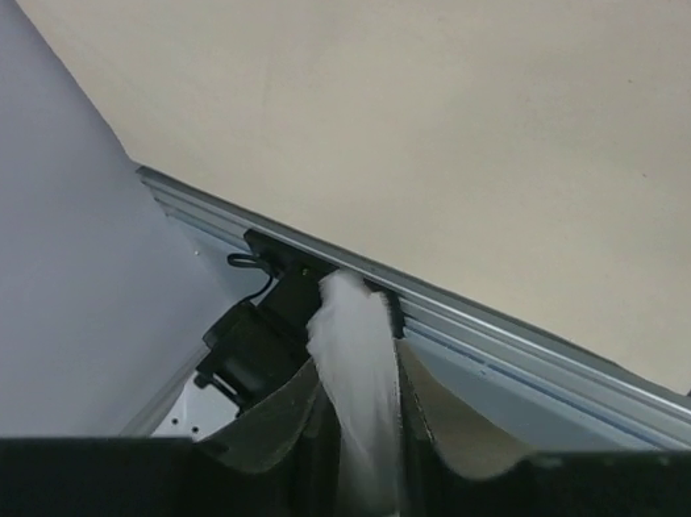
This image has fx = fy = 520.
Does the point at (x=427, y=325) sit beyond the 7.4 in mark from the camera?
Yes.

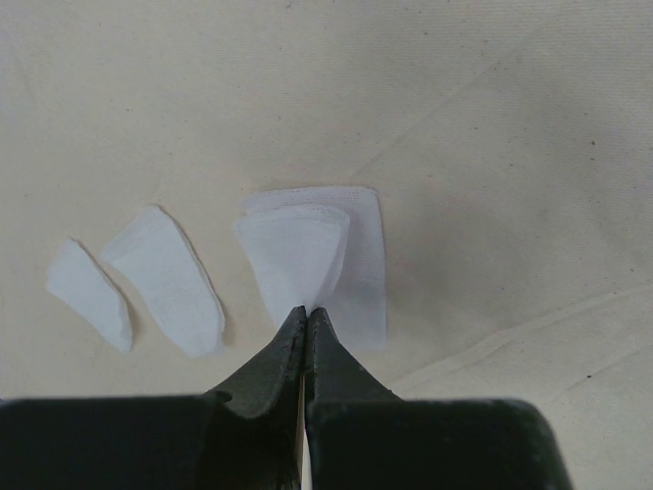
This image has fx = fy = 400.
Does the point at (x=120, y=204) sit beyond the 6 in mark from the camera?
Yes.

